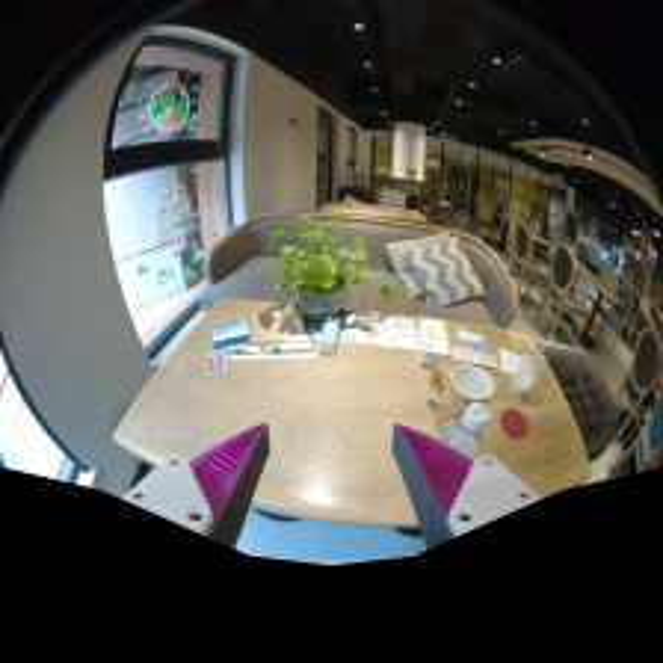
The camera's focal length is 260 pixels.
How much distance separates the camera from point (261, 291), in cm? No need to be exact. It's roughly 129 centimeters from the lens.
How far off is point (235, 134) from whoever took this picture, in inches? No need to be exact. About 55 inches from the camera.
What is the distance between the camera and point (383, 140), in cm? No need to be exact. It's roughly 492 centimeters from the lens.
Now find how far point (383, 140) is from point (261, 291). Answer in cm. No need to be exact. Estimated: 592 centimeters.
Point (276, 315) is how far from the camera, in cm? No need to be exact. It's roughly 74 centimeters from the lens.
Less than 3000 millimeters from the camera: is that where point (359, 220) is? Yes
